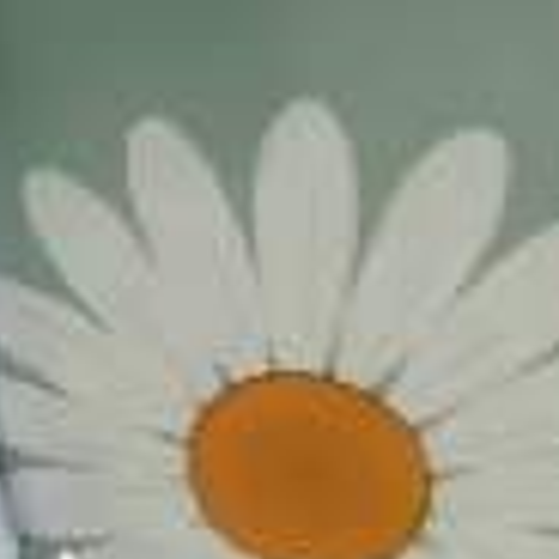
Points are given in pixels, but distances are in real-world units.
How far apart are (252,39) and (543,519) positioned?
84 millimetres

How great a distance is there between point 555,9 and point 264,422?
0.07 metres

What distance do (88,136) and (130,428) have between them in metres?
0.05

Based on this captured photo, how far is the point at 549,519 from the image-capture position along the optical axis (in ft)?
0.71

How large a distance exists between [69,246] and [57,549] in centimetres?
5.9

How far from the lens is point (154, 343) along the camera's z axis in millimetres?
217

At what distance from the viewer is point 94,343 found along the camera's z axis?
21.9cm

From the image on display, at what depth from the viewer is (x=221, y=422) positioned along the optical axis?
0.722 feet

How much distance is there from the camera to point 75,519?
0.24 m

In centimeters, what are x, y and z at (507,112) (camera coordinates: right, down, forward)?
(2.9, -2.1, 19.2)

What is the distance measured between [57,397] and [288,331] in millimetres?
41

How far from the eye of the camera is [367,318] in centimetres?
20.8

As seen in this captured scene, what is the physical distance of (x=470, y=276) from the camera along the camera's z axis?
20.2 centimetres

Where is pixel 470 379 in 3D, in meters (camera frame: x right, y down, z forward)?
(0.028, 0.015, 0.208)

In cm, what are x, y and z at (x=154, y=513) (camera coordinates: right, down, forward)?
(-2.0, 3.9, 23.2)

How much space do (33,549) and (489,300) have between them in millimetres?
93

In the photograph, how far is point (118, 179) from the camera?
0.21 m

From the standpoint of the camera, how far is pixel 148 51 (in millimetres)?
198
